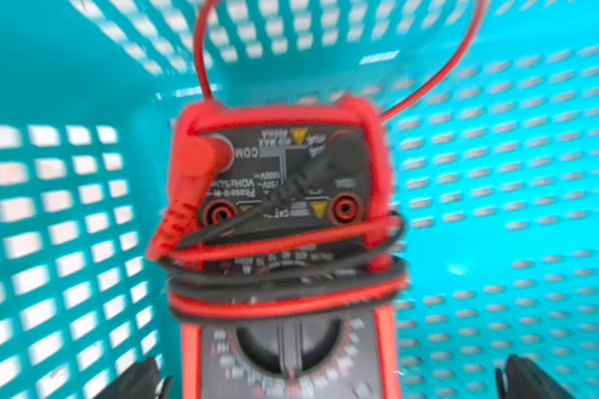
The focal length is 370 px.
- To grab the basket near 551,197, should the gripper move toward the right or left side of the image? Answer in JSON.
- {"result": "right"}
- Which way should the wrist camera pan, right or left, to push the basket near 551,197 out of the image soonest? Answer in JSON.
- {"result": "left"}
